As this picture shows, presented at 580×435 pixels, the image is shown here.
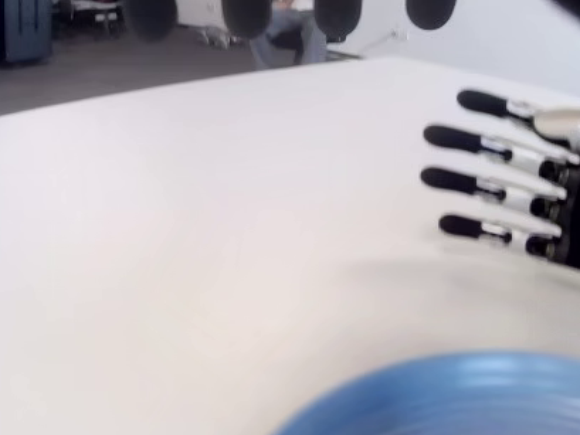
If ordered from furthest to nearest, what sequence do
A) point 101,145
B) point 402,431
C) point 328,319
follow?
point 101,145 → point 328,319 → point 402,431

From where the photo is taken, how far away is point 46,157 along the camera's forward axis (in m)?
0.448

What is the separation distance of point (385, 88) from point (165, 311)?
570 mm

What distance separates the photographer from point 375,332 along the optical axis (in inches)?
10.53

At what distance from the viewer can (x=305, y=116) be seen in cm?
60.2

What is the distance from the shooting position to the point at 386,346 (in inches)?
10.09

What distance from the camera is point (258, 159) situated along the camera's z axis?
0.472m

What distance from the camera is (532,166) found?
1.036 ft

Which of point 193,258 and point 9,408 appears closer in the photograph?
point 9,408

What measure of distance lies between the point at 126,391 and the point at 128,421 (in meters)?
0.017

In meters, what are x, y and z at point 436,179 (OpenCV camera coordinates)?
(0.084, -0.022, 0.337)

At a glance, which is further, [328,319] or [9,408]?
[328,319]

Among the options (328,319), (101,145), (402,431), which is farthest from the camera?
(101,145)

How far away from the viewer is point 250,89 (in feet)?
2.297

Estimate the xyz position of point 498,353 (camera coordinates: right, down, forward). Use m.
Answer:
(0.082, 0.055, 0.220)

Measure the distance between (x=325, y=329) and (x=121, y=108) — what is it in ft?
1.364

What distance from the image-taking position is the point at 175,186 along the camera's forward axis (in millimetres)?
410

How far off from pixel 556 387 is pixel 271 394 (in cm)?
11.3

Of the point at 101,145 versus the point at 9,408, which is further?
the point at 101,145

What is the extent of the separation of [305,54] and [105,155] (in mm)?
3179

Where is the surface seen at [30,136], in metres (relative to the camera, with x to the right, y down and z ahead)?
(-0.237, -0.072, 0.495)

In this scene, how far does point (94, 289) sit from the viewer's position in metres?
0.282

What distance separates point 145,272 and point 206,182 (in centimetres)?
13.3
